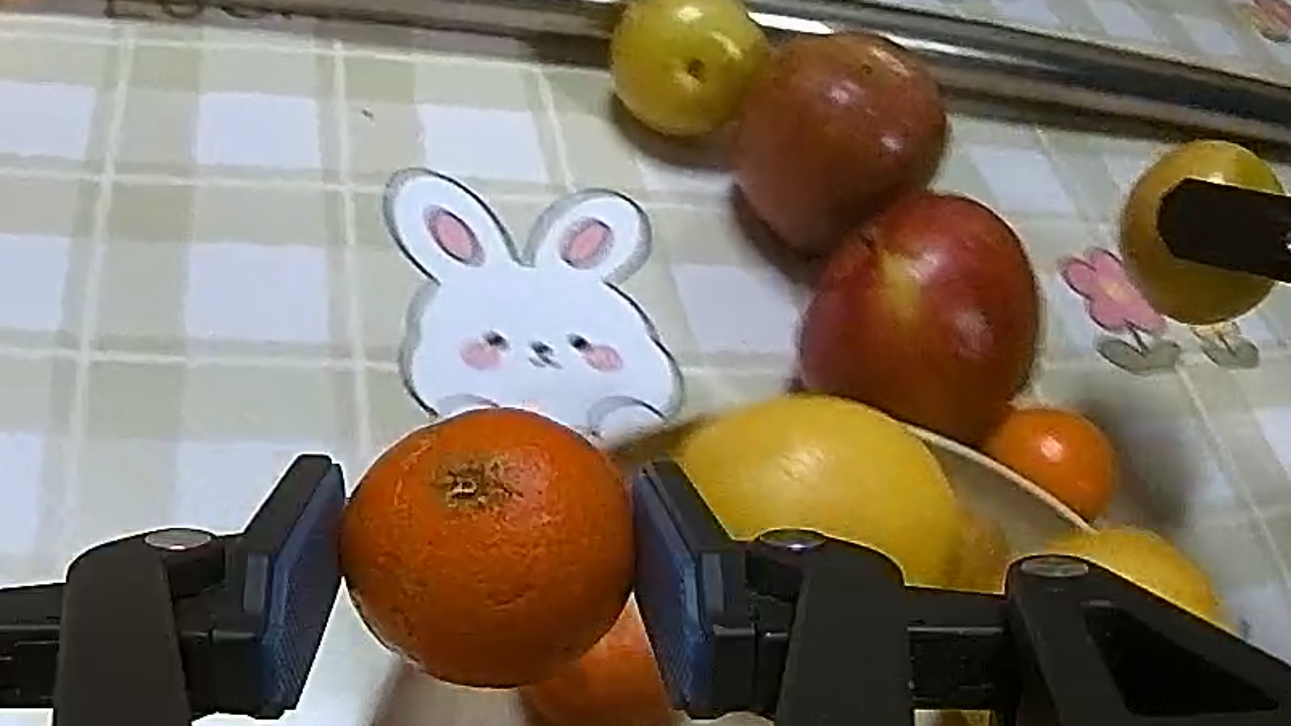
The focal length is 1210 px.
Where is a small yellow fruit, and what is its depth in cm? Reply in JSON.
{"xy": [686, 52], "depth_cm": 35.4}
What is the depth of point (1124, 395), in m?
0.332
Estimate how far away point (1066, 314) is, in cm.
35.5
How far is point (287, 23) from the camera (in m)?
0.385
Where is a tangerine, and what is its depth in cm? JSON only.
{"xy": [490, 532], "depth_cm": 13.1}
